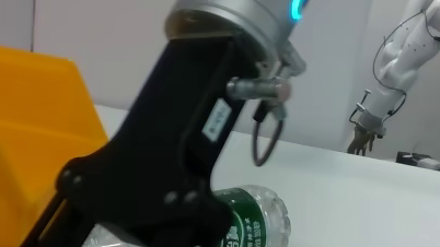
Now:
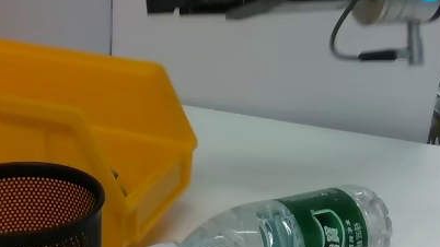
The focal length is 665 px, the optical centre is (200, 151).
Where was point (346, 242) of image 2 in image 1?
[245, 239]
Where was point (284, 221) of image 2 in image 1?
hidden
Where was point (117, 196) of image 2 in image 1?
[18, 189]
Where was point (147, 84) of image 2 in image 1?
[58, 80]
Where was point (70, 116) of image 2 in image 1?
out of view
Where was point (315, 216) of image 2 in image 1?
hidden
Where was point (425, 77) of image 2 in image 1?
[338, 87]
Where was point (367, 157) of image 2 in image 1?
[280, 162]
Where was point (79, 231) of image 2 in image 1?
out of view
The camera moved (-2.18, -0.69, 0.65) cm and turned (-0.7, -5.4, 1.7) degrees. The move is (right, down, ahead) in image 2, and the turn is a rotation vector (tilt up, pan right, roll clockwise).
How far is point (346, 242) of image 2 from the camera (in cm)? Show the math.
In image 1: (245, 239)
Lens distortion: small
With the camera's turn undone = (245, 239) rotated by (0.7, 5.4, -1.7) degrees = (311, 229)
Parallax in x = 311 - 346 = -35 px
Pixels from centre = 311 - 200 = 111 px
Depth = (focal length × move right - pixels from centre × move ahead) / parallax = (665 × (-2.18) - 111 × 0.65) / (-35) = (-1449.7 - 72.15) / (-35) = -1521.85 / (-35) = 43.5 cm
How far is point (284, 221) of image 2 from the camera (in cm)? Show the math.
In image 1: hidden, so can't triangulate
Depth ≈ 43.0 cm
